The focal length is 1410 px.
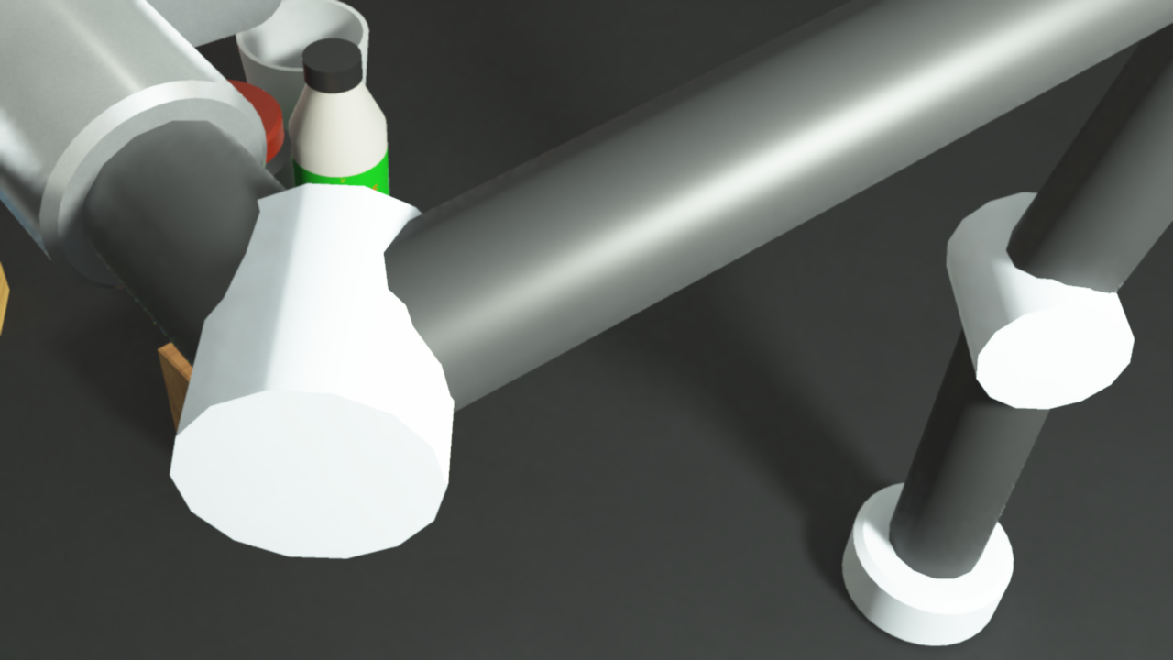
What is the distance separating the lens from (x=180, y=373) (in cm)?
66.7

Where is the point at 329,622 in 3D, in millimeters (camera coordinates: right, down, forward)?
(-119, 136, 653)

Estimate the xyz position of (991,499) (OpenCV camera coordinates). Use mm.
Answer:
(174, 73, 607)

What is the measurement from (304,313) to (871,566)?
16.76 inches

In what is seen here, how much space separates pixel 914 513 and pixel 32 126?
431 mm

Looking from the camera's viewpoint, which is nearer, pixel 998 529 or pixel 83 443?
pixel 998 529

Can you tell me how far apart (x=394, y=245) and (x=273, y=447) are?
53 millimetres

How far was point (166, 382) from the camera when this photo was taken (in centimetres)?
69.1

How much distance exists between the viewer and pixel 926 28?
1.118ft

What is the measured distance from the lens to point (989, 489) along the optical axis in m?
0.60

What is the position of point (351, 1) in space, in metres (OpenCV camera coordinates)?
(-0.168, -0.234, 1.004)

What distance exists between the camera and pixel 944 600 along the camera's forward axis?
2.106 ft

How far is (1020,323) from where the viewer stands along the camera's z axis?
51.4 centimetres

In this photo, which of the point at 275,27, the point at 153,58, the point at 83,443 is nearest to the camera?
the point at 153,58

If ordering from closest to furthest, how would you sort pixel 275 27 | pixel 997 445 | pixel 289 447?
pixel 289 447, pixel 997 445, pixel 275 27

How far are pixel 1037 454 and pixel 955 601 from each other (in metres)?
0.14

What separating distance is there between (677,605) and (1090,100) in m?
0.52

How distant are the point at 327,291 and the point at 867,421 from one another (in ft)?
1.68

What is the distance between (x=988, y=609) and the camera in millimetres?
652

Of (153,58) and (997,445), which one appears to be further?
(997,445)

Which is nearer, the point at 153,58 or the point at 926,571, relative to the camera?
the point at 153,58

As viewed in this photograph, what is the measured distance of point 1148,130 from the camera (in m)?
0.47

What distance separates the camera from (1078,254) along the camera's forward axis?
50.6 cm
